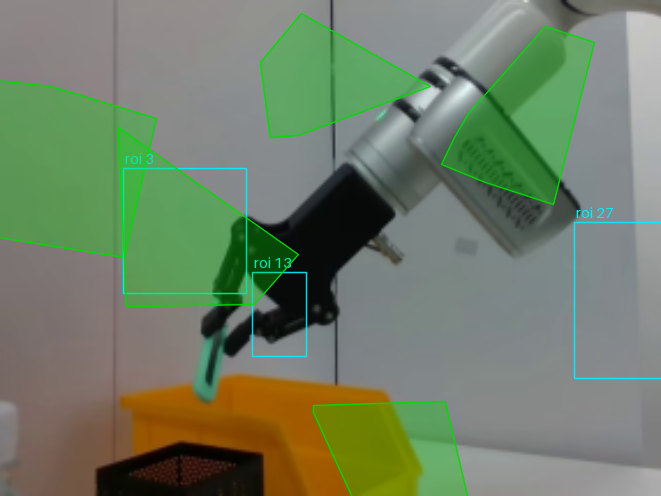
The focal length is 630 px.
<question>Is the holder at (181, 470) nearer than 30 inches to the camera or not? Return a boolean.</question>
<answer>True</answer>
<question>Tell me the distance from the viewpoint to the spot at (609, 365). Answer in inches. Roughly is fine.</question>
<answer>30</answer>
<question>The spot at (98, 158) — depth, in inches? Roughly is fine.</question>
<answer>23</answer>
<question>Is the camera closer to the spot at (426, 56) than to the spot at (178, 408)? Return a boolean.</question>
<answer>False</answer>
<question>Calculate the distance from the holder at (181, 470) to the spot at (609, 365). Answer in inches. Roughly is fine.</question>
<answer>22</answer>
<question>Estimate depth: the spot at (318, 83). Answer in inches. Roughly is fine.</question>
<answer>36</answer>
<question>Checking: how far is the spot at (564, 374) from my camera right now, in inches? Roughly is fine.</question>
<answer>31</answer>
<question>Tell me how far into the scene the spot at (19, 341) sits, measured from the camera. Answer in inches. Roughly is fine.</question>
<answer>20</answer>
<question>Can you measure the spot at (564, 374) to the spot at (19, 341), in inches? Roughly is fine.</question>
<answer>24</answer>
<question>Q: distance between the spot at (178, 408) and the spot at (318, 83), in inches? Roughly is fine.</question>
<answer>22</answer>
